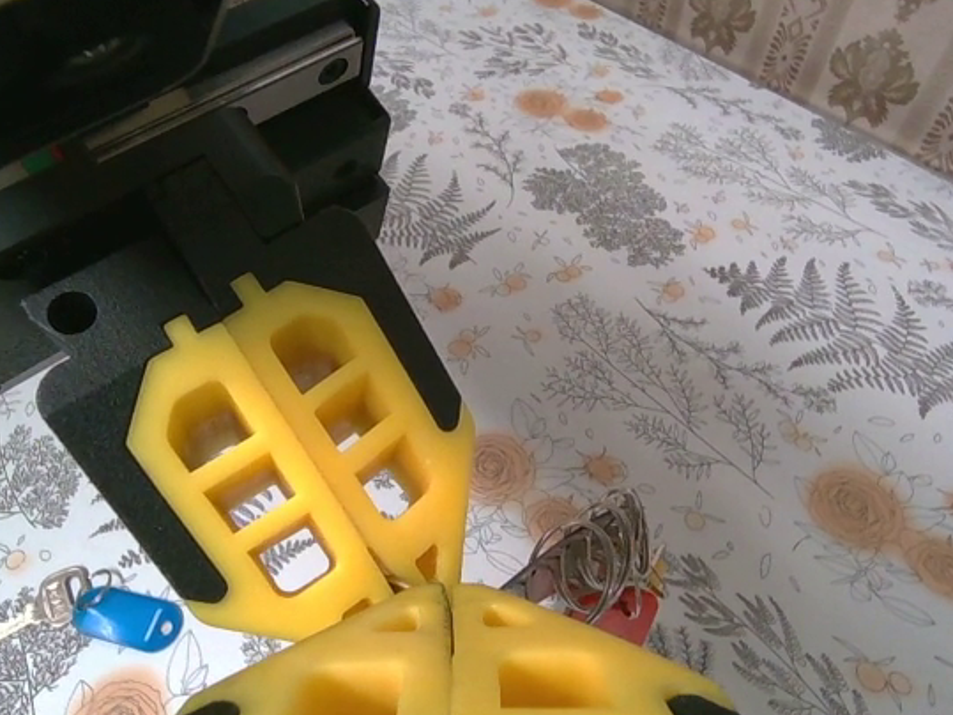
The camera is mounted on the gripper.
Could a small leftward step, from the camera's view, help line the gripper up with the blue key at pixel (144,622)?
yes
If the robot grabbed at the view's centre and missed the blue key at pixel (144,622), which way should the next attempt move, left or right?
left
